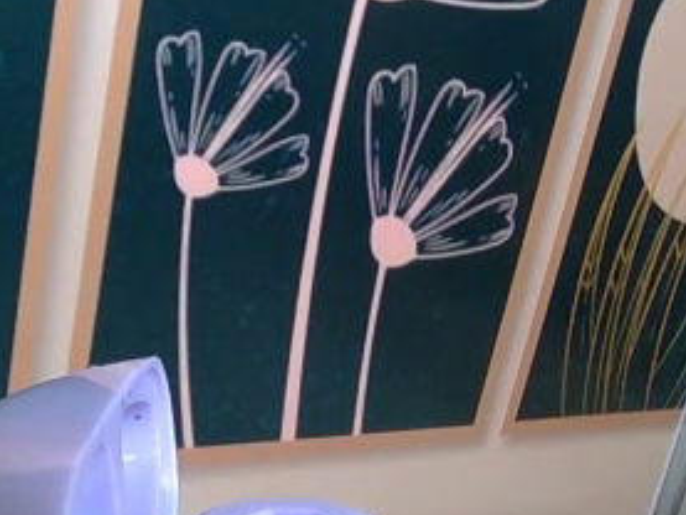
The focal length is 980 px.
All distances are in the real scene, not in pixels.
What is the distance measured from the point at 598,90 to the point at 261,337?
11.52 inches

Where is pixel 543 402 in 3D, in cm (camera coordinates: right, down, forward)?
(15.2, 11.1, 75.8)

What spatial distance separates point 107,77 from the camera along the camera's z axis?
485 millimetres

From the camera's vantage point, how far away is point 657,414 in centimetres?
85.0

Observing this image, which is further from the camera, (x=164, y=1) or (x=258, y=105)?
(x=258, y=105)

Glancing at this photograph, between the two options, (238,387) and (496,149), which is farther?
(496,149)

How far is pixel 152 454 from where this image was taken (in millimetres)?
89

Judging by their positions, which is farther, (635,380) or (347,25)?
(635,380)

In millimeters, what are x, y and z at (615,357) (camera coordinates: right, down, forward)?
(215, 80, 793)

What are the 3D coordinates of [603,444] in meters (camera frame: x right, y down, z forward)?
(0.214, 0.155, 0.820)

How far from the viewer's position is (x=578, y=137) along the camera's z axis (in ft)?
2.27

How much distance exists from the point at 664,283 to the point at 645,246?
4.7 cm

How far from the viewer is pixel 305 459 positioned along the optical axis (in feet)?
2.09

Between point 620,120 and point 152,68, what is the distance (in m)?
0.36

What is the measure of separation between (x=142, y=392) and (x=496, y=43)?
1.859 ft

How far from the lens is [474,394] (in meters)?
0.71

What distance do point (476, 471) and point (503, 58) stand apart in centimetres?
30.5

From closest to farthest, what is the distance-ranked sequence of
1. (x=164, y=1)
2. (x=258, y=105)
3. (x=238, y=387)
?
(x=164, y=1), (x=258, y=105), (x=238, y=387)

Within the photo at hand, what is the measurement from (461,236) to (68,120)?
282 millimetres

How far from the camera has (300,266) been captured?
588 mm

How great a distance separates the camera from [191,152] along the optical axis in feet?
1.72

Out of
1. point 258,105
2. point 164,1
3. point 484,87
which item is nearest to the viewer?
point 164,1

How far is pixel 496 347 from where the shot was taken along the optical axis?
709 millimetres
